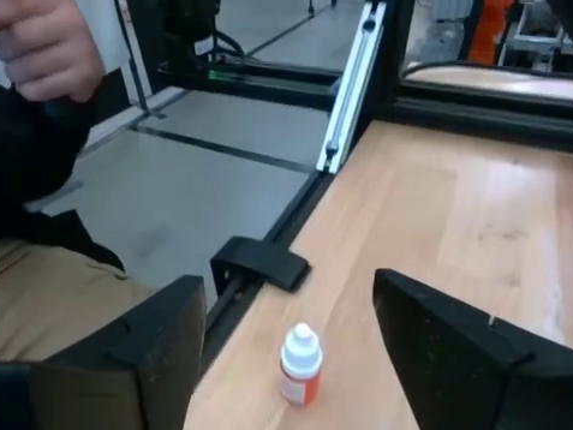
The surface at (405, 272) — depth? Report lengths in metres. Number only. 0.250
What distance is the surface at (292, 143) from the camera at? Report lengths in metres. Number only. 2.011
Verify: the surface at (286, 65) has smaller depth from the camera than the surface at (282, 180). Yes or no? yes
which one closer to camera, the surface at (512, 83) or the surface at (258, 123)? surface at (512, 83)
